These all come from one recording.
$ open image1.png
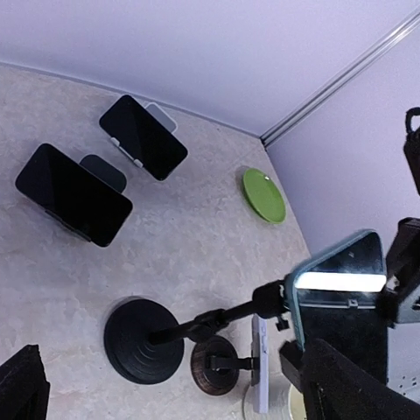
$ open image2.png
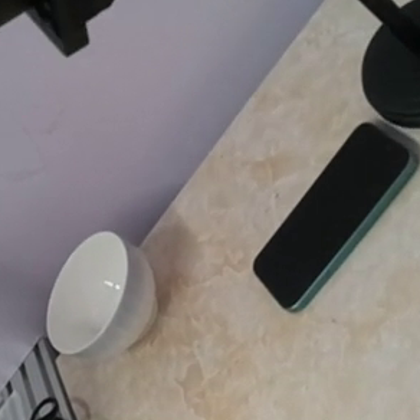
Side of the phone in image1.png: left.
